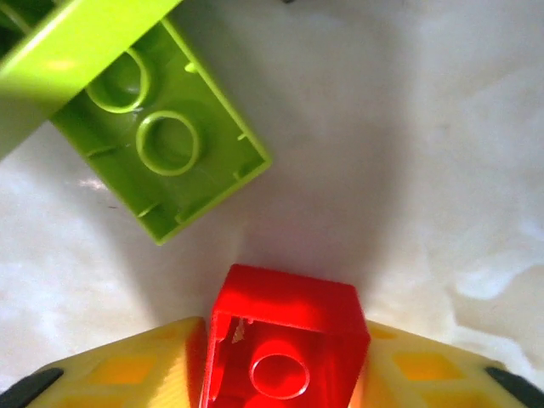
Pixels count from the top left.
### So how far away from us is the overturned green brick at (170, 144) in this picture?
76 millimeters

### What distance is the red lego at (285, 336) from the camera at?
75 millimeters

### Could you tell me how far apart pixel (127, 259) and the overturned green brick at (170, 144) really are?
36 millimeters

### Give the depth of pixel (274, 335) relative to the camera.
75 millimeters

